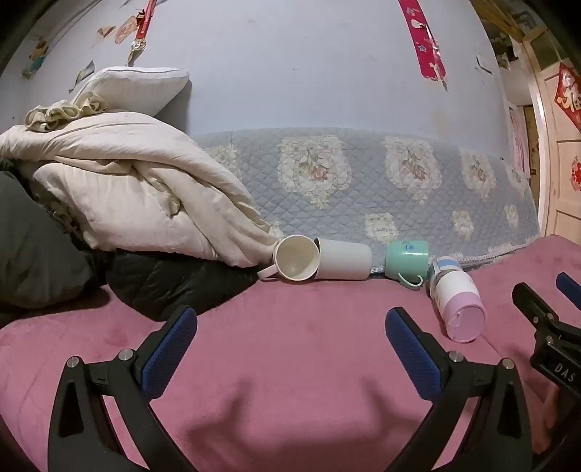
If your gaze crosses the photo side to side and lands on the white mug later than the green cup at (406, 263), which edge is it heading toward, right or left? Left
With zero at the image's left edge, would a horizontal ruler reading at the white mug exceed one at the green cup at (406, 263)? No
